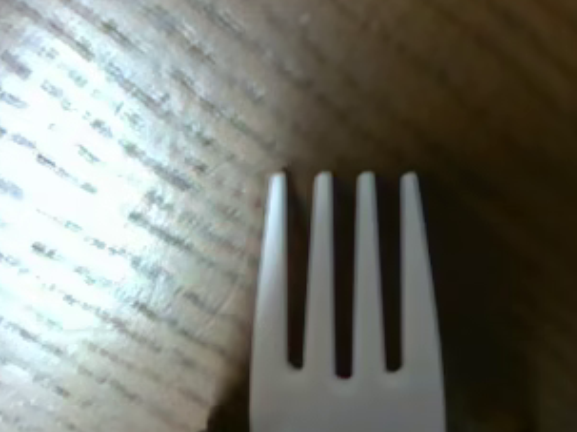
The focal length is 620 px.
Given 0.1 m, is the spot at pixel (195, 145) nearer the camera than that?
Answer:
Yes
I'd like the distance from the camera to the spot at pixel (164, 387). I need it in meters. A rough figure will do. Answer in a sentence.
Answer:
The spot at pixel (164, 387) lies at roughly 0.09 m from the camera.
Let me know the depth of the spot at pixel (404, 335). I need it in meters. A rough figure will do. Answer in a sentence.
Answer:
The distance from the camera to the spot at pixel (404, 335) is 0.08 m.
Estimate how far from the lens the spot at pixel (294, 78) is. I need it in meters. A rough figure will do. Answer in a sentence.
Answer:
Along the camera's viewing axis, the spot at pixel (294, 78) is 0.07 m out.
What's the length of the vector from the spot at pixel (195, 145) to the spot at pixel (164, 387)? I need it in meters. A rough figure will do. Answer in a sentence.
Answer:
Measured point to point, the spot at pixel (195, 145) and the spot at pixel (164, 387) are 0.04 m apart.
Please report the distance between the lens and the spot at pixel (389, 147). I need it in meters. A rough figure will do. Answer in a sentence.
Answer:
The spot at pixel (389, 147) lies at roughly 0.07 m from the camera.
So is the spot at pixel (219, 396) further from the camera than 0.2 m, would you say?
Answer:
No
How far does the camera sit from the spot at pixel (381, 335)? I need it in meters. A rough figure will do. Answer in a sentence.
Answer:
The spot at pixel (381, 335) lies at roughly 0.08 m from the camera.
